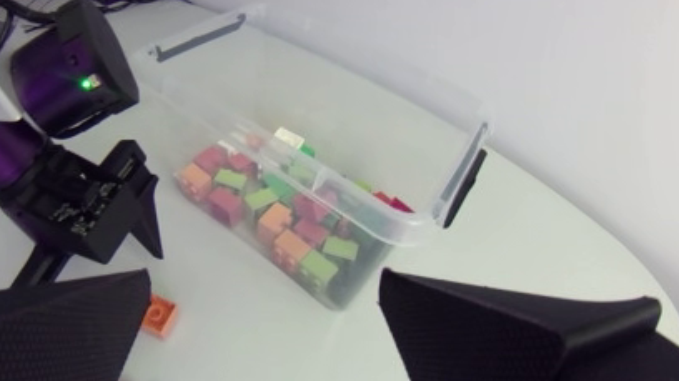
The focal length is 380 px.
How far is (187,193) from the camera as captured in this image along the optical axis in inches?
15.50

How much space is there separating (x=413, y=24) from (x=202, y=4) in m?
0.537

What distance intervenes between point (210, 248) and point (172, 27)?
1.876 feet

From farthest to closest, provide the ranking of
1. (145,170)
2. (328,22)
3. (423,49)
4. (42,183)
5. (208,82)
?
(328,22)
(423,49)
(208,82)
(145,170)
(42,183)

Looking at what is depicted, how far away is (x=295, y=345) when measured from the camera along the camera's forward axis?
318mm

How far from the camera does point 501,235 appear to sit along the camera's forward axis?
457 mm

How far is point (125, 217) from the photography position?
0.613ft

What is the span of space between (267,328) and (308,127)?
0.755ft

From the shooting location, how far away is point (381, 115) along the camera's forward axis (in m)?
0.378

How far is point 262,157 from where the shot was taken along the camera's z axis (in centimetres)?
23.4

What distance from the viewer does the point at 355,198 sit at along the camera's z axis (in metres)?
0.210

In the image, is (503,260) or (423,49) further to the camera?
(423,49)

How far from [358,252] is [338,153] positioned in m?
0.191

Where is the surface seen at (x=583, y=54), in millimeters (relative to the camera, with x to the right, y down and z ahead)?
(352, -182, 426)

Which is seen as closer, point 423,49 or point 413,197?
point 413,197

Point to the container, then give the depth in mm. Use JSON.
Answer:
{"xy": [458, 175], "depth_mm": 254}

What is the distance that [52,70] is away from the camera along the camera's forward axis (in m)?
0.141

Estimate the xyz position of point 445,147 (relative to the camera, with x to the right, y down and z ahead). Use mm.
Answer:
(102, -40, 353)
